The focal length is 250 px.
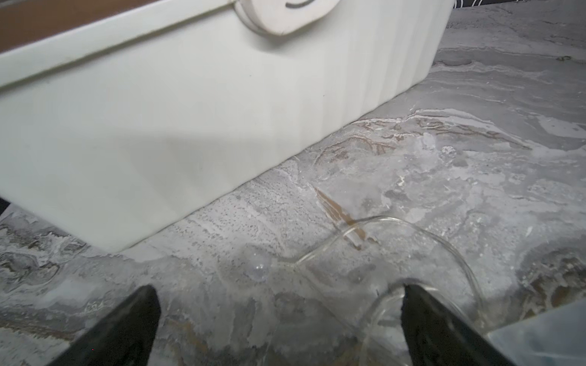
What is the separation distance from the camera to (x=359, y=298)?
0.15 m

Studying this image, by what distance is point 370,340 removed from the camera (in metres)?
0.14

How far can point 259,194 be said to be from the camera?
0.20 m

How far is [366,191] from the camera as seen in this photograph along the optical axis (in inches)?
7.40

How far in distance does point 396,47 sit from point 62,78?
0.634ft

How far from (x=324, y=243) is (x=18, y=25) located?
6.51 inches

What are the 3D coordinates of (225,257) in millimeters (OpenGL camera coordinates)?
(-45, -45, -171)

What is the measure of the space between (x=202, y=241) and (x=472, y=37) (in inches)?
13.73

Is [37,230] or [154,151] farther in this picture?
[37,230]

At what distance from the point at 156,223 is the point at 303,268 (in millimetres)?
102

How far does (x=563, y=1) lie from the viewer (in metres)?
0.31

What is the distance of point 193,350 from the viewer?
0.472 feet

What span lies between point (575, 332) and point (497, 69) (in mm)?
217

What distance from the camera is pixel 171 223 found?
7.15 inches

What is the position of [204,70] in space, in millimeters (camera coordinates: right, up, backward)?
(-41, 49, -111)

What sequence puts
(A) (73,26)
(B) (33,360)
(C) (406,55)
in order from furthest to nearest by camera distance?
(C) (406,55)
(B) (33,360)
(A) (73,26)

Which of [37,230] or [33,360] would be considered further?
[37,230]

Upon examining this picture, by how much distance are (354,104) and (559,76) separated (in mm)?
199

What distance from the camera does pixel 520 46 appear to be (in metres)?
0.27

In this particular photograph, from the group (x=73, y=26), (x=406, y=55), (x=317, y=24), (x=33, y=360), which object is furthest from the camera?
(x=406, y=55)

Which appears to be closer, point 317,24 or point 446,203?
point 317,24

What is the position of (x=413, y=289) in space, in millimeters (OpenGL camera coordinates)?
(43, -35, -97)

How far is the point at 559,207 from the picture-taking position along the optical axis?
0.17 m
